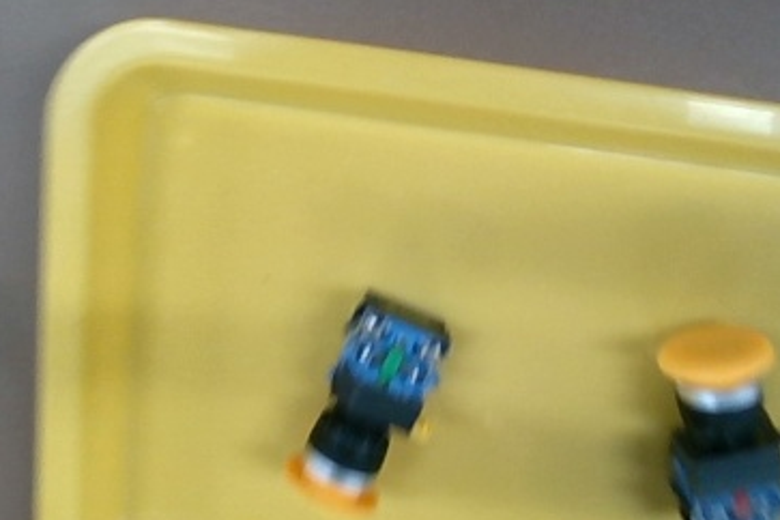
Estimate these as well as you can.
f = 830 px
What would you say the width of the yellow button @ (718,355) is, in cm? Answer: Approx. 3.8 centimeters
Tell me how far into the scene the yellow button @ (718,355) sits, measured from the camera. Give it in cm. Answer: Approx. 29.1 centimeters
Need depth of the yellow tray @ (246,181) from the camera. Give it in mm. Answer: Approx. 301 millimeters
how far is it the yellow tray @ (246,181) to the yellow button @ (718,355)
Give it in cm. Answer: Approx. 17.9 centimeters
